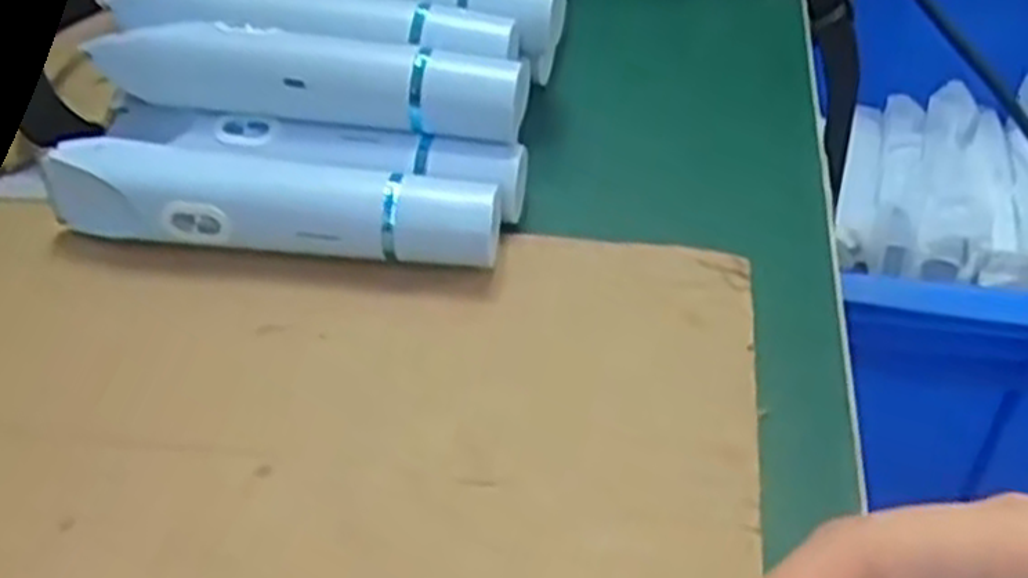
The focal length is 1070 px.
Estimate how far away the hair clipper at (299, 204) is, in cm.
38.7
